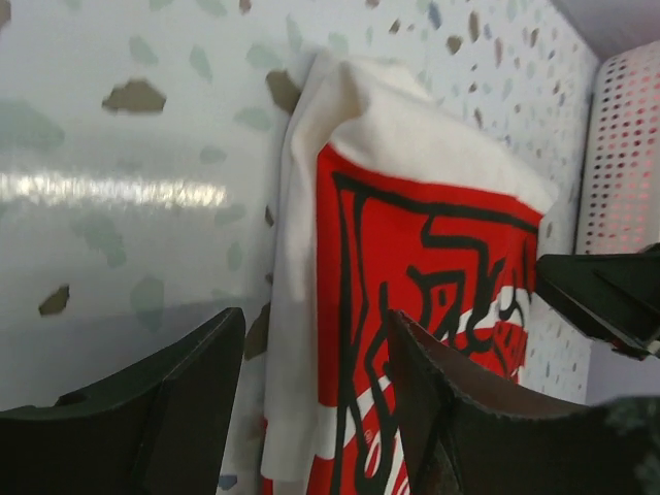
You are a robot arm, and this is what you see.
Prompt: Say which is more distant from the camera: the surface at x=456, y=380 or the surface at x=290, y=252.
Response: Looking at the surface at x=456, y=380 and the surface at x=290, y=252, the one further back is the surface at x=290, y=252.

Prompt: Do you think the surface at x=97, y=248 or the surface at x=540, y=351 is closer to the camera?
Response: For the surface at x=97, y=248 versus the surface at x=540, y=351, closer to the camera is the surface at x=97, y=248.

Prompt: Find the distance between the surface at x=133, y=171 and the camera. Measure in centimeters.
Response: Measured from the camera, the surface at x=133, y=171 is 13.0 centimeters away.

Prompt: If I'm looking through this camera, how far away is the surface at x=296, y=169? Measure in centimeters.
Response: From where the picture was taken, the surface at x=296, y=169 is about 16.0 centimeters away.

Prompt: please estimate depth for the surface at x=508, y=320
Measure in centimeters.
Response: The z-distance from the camera to the surface at x=508, y=320 is 28.0 centimeters.

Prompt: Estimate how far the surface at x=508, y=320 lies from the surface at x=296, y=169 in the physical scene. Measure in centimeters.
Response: The 3D distance between the surface at x=296, y=169 and the surface at x=508, y=320 comes to 19.9 centimeters.

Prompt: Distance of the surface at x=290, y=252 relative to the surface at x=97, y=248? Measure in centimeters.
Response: The distance separating the surface at x=97, y=248 and the surface at x=290, y=252 is roughly 6.8 centimeters.

